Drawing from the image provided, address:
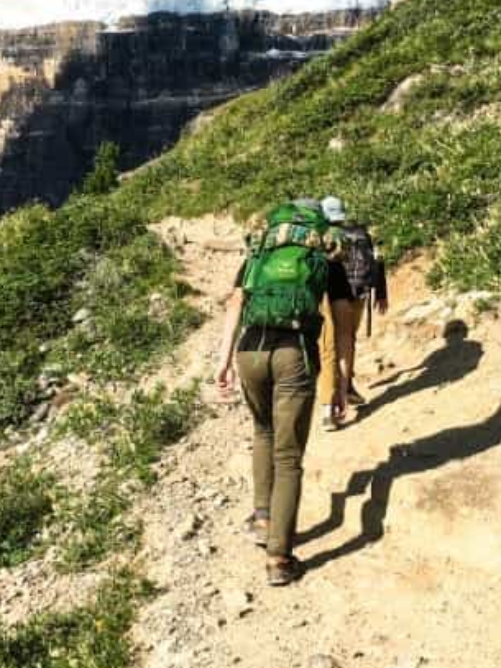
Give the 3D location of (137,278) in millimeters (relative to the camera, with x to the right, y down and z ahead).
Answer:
(-1837, -917, 15460)

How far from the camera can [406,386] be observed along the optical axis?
975cm

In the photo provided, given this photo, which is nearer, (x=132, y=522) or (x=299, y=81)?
(x=132, y=522)

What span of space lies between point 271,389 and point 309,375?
33cm

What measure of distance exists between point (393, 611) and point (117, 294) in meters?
9.40

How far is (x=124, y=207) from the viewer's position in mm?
20437

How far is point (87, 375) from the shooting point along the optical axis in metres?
12.6

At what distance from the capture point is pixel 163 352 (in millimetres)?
12685

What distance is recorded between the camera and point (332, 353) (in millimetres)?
10207

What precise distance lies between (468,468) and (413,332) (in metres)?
3.48

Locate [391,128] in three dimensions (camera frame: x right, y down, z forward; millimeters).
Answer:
(2584, -3766, 17262)

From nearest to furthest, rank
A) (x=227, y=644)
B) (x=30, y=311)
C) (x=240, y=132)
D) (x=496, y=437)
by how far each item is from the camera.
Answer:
(x=227, y=644), (x=496, y=437), (x=30, y=311), (x=240, y=132)

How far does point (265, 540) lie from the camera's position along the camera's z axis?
751cm

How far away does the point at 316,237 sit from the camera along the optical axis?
7.15m

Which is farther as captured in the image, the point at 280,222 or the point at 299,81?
the point at 299,81

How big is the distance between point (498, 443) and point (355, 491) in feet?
4.07

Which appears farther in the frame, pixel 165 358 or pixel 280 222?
pixel 165 358

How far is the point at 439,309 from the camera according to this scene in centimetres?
1058

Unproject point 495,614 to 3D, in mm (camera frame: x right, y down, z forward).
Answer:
(1538, 1757, 6089)

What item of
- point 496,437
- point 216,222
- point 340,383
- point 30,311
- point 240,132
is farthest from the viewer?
point 240,132

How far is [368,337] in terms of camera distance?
1125 cm

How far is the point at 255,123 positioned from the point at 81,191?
7976 mm

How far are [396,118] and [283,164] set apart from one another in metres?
2.41
